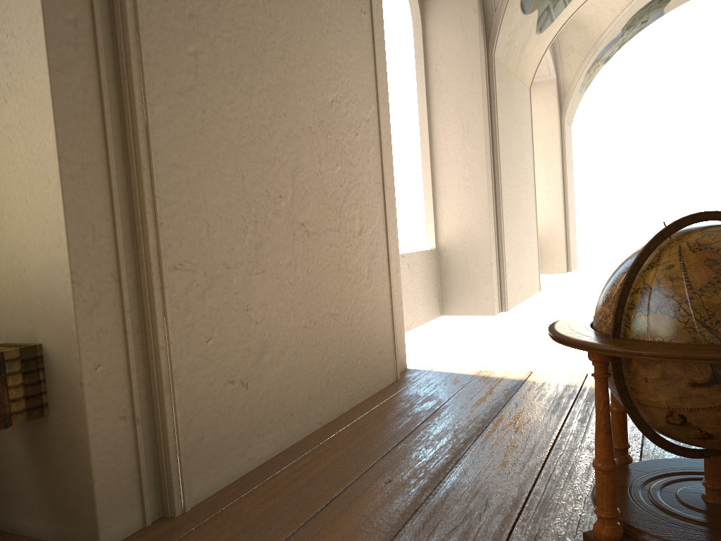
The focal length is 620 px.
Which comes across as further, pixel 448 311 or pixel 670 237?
pixel 448 311

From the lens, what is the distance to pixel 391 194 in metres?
6.42

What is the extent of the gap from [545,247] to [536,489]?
14.6 meters

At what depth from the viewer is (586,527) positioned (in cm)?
295

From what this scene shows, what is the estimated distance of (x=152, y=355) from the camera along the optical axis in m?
3.31

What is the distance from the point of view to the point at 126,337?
10.6 ft

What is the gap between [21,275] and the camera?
3093mm

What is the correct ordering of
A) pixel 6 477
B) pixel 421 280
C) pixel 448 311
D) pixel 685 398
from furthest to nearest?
pixel 448 311
pixel 421 280
pixel 6 477
pixel 685 398

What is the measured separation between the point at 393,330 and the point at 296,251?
1868 mm

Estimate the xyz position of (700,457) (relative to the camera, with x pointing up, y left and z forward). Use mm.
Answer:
(-717, -1395, 2564)

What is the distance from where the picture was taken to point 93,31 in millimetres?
3098

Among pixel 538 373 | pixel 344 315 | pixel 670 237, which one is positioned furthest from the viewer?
pixel 538 373

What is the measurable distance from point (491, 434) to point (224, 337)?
76.9 inches

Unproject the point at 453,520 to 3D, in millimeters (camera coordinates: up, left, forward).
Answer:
(-1183, -464, 3104)

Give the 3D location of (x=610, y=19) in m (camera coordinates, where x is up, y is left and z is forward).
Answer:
(6.53, -6.20, 15.46)

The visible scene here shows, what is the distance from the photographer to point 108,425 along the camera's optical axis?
3107 mm

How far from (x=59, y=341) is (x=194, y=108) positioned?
1509 mm

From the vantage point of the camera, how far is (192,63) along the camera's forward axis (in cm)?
361

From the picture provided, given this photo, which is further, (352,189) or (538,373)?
(538,373)

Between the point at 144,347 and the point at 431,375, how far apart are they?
352 centimetres

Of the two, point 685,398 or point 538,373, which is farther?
point 538,373

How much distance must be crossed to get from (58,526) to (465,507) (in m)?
2.07

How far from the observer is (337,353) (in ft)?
16.7
